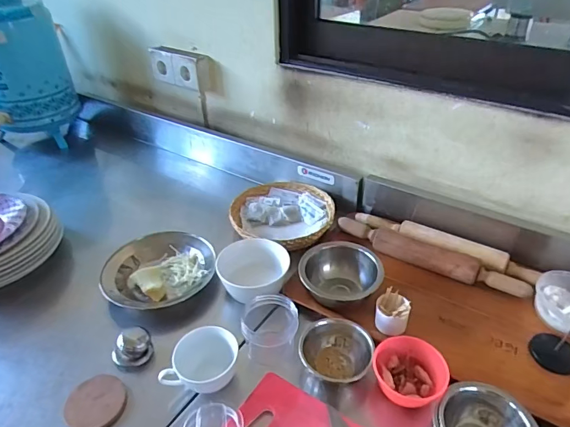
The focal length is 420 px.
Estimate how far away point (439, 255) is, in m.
0.773
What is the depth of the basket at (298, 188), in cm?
98.5
